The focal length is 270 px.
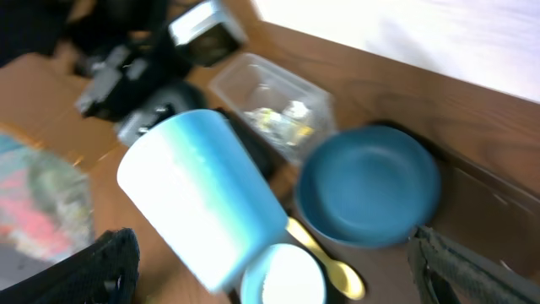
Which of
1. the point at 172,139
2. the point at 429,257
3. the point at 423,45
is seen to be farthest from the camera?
the point at 423,45

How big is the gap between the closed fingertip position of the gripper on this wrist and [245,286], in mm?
363

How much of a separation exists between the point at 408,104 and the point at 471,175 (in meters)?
0.172

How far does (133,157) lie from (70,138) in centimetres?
92.1

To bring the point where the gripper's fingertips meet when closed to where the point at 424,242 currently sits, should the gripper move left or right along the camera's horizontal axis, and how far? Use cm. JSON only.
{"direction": "right", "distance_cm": 5.1}

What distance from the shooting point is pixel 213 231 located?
131 millimetres

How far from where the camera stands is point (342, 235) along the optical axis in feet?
1.349

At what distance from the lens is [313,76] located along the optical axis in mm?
675

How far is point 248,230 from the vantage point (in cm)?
13.7

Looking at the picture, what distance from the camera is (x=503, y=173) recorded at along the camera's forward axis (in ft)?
1.226

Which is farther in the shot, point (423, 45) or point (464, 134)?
point (423, 45)

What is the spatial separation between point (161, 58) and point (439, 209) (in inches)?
15.69

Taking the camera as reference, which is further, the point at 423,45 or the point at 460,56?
the point at 423,45

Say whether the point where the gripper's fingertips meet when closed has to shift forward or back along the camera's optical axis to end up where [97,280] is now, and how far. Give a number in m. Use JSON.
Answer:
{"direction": "back", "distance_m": 0.022}

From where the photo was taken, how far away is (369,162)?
47.2 cm

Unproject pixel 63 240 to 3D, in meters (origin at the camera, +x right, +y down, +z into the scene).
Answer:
(-0.768, 0.338, 1.021)

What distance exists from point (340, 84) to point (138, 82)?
1.622ft

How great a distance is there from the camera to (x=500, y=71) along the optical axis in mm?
417

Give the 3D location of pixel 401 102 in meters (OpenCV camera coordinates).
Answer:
(0.253, -0.091, 0.516)

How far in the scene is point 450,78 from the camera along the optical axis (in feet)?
1.629

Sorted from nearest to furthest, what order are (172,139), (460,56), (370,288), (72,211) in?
(172,139), (370,288), (460,56), (72,211)

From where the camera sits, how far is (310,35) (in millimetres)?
789

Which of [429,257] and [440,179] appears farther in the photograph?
[440,179]

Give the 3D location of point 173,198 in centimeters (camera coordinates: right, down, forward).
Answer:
(-4.5, 2.3, 13.1)

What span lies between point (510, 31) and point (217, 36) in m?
0.406

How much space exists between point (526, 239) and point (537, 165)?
4.24 inches

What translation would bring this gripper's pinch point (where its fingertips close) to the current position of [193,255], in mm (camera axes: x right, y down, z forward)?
(-36, 17, 39)
